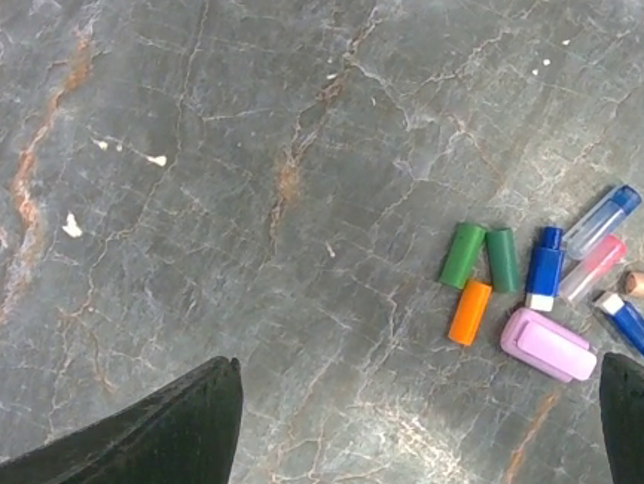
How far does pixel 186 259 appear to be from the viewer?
30.4cm

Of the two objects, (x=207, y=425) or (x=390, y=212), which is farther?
(x=390, y=212)

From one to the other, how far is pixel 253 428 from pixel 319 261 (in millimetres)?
85

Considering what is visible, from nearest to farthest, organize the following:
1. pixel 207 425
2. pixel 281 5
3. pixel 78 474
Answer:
pixel 78 474
pixel 207 425
pixel 281 5

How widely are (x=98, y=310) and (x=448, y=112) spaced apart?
7.20 inches

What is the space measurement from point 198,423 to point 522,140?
0.23 m

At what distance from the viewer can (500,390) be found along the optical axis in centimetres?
30.7

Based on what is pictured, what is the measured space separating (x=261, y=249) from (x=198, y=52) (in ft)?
0.29

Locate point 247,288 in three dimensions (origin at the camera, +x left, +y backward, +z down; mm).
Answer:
(33, -305, 22)

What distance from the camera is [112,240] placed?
0.30 meters

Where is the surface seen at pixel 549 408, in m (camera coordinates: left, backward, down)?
(-0.115, -0.307, 0.084)

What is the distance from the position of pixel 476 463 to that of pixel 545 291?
9.4 cm

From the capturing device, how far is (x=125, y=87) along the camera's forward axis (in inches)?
11.86

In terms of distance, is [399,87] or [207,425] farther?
[399,87]

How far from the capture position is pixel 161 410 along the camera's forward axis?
0.365ft

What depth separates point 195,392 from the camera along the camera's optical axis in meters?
0.12

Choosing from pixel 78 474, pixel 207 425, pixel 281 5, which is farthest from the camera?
pixel 281 5

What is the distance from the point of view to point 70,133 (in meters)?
0.30

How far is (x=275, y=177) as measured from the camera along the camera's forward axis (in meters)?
0.30

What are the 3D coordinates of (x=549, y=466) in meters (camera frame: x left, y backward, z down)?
(-0.116, -0.308, 0.115)

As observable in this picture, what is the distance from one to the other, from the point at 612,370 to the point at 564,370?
0.17 meters

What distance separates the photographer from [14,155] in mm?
303

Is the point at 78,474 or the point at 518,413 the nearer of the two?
the point at 78,474
